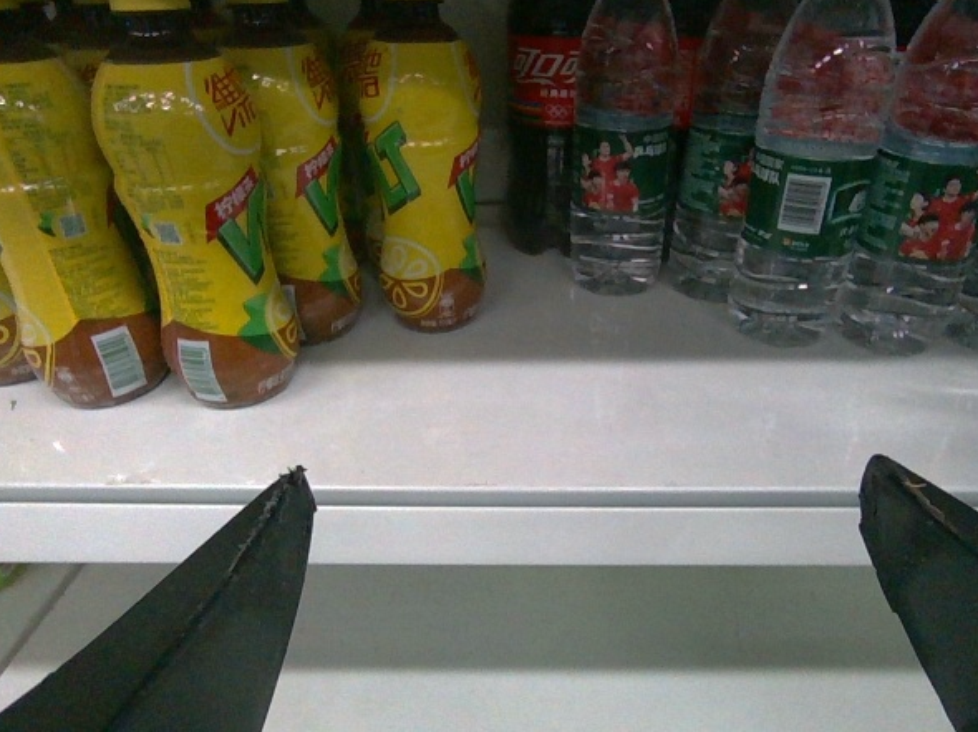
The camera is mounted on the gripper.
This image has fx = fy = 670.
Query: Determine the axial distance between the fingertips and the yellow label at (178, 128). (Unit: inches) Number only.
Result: 8.2
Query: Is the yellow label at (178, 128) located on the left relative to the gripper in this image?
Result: Yes
